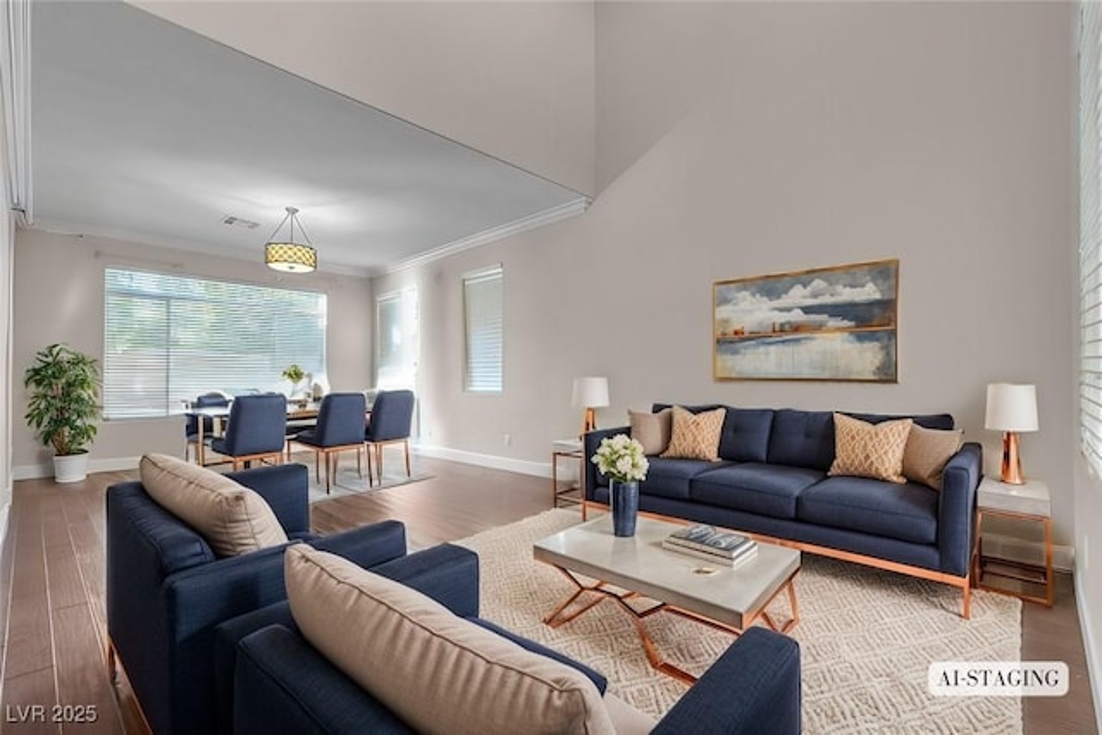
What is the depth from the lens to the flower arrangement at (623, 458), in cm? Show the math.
Opposite edges: (591, 459), (648, 459)
Actual size parallel to the image plane ≈ 25.8 cm
Size in the image = 648 - 591 = 57 px
Focal length ≈ 510 px
Distance from the camera = focal length × actual size / size in the image = 510 × 25.8 / 57 = 230.8 cm
